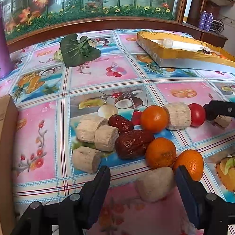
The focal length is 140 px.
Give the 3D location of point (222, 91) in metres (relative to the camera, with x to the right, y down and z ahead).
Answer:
(0.221, -0.063, 0.247)

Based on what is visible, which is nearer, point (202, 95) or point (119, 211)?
point (119, 211)

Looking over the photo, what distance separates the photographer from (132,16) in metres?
1.048

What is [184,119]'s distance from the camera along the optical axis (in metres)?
0.158

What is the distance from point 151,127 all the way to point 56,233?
0.151 metres

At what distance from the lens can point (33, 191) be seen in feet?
0.398

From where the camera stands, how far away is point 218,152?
0.483 ft

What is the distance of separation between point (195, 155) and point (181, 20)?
1.484m

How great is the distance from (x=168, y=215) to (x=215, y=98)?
0.228m

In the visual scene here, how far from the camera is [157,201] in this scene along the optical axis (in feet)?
0.379

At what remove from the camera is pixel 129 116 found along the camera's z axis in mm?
192

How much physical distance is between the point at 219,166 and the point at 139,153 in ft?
0.336

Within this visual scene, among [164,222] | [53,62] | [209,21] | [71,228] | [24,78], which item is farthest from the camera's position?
[209,21]

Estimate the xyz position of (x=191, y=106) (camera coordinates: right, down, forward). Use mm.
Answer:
(97, -16, 172)

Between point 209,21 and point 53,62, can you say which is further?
point 209,21

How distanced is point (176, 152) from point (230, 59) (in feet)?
1.433

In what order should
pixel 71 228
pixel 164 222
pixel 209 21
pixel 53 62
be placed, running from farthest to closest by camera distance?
pixel 209 21 > pixel 53 62 > pixel 164 222 > pixel 71 228

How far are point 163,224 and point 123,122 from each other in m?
0.114

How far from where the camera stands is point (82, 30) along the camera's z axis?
1.001 metres

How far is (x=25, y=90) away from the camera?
0.247 metres

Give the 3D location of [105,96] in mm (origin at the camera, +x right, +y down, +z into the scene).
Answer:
(-19, -32, 220)

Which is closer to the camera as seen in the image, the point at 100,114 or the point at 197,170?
the point at 197,170

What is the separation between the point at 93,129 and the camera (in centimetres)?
14.5
